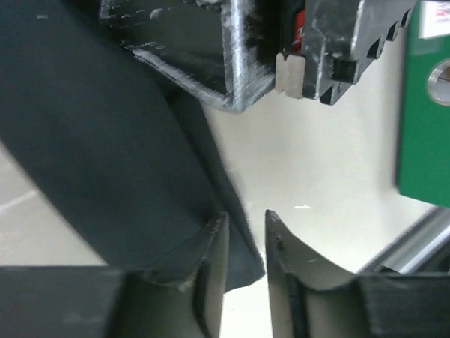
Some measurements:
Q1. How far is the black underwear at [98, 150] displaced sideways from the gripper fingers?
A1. About 7.0 cm to the left.

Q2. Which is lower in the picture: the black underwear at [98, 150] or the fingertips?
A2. The fingertips are lower in the picture.

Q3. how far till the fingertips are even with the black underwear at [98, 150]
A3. About 1.8 cm along the axis.

